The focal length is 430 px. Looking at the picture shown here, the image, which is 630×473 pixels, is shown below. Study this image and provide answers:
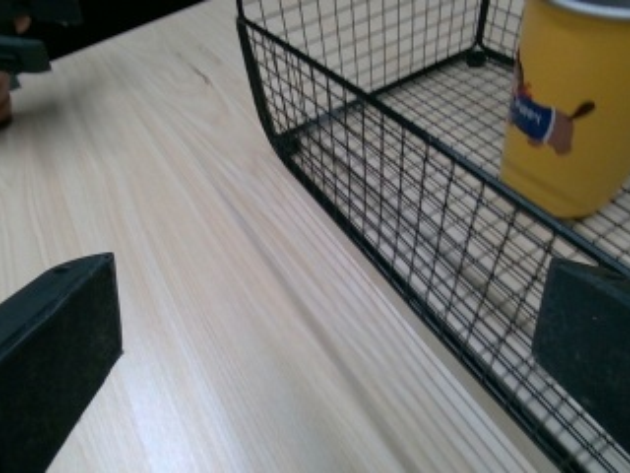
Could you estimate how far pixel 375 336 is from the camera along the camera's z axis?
219mm

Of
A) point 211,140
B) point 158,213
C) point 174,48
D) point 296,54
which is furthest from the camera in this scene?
point 174,48

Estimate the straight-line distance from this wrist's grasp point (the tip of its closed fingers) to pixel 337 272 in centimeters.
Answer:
13.5

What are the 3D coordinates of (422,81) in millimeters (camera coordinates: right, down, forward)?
(87, -127, 357)

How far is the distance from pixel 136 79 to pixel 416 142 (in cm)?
29.6

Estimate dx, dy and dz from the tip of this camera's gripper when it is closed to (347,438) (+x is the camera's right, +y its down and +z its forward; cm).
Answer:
(1.4, 8.2, 7.6)

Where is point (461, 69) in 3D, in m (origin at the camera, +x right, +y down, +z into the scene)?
(0.120, -0.137, 0.361)

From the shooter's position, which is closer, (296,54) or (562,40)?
(562,40)

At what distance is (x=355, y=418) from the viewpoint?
19.4cm

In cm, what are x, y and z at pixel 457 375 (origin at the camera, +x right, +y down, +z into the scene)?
(6.5, 6.4, 20.3)

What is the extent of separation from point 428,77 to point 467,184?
0.432 feet

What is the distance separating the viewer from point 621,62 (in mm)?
168

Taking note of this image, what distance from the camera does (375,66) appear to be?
0.385 m

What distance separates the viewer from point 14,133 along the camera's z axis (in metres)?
0.387

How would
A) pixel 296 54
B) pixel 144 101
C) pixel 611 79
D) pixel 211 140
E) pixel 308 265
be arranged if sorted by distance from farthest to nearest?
pixel 144 101 > pixel 211 140 > pixel 308 265 > pixel 296 54 > pixel 611 79

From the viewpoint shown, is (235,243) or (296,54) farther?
(235,243)

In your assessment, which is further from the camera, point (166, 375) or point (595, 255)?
point (166, 375)

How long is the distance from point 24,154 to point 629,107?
1.394ft

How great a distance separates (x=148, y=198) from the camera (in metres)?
0.306

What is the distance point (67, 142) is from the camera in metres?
0.365

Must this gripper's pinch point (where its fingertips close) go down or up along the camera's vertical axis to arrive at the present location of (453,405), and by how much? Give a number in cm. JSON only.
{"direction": "down", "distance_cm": 6.8}

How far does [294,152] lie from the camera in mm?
311

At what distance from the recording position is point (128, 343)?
22.9 cm

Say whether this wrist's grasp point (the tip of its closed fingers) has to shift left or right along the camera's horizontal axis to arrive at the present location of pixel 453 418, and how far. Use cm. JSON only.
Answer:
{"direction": "right", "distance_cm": 6.0}

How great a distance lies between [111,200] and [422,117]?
24.1 centimetres

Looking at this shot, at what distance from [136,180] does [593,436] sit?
12.28 inches

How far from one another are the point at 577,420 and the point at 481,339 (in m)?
0.047
